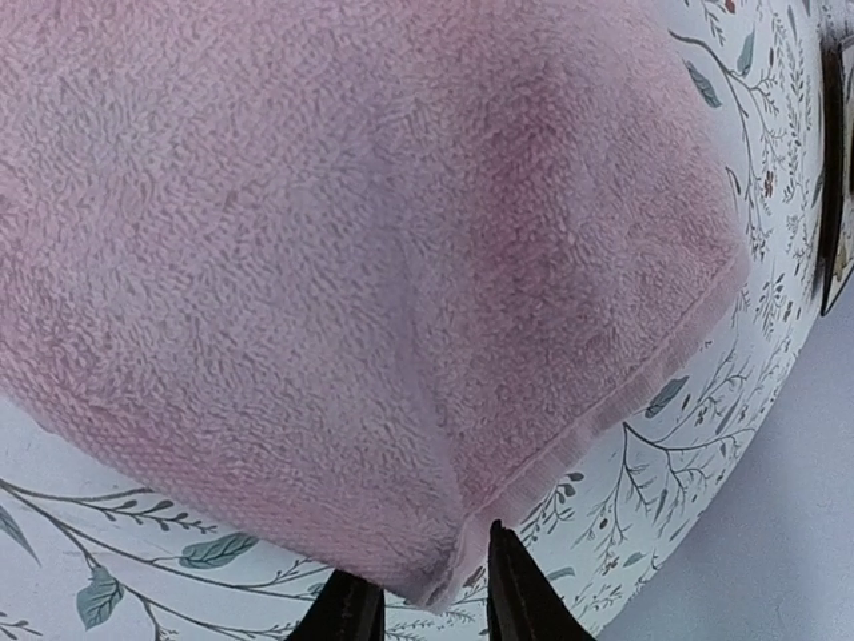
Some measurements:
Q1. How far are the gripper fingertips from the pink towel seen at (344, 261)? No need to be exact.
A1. 7 cm.

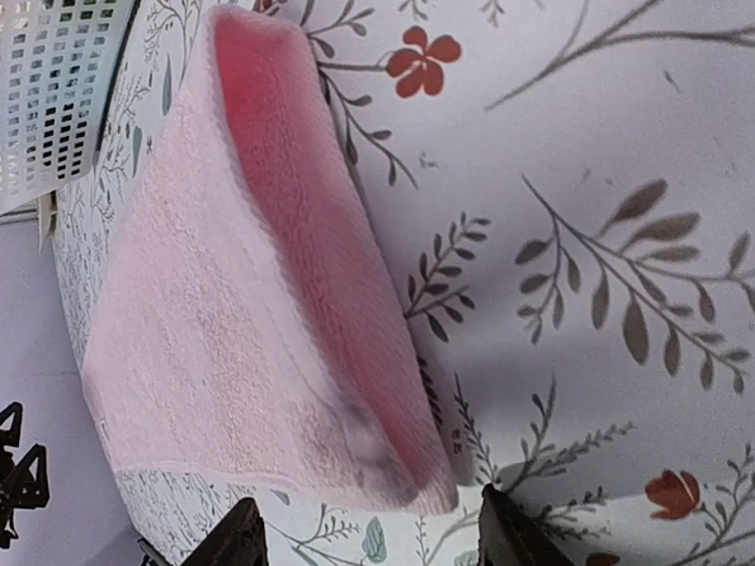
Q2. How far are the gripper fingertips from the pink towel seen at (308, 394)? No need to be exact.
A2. 4 cm.

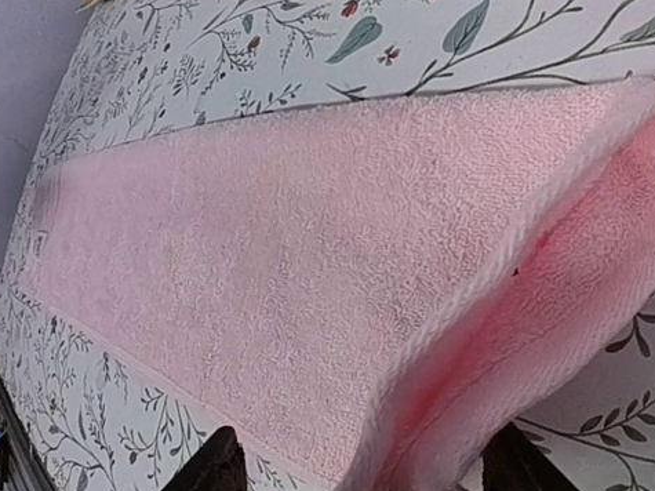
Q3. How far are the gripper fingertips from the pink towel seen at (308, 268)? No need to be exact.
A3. 10 cm.

